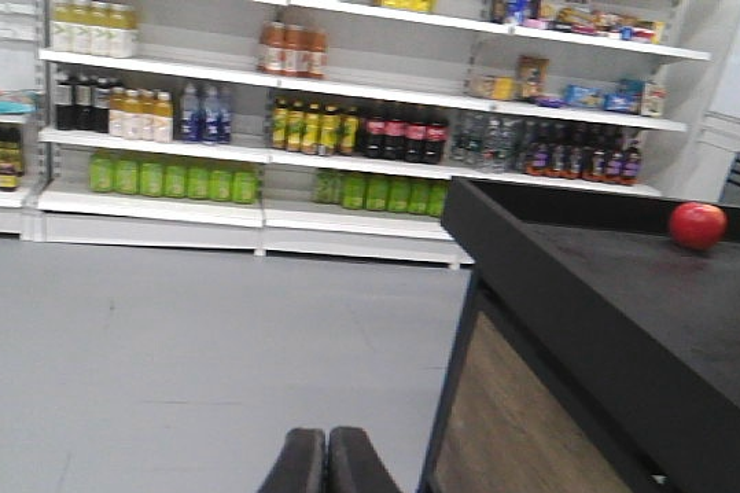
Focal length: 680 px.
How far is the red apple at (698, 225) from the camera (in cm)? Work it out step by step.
True size ≈ 8.8 cm
Endpoints: (698, 202), (698, 249)
Apparent size = 249 - 202 = 47 px
Distance from the camera = focal length · true size / apparent size = 680 · 8.8 / 47 = 127.3 cm
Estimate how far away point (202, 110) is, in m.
2.819
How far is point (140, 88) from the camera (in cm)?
294.4
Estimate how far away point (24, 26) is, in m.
2.816
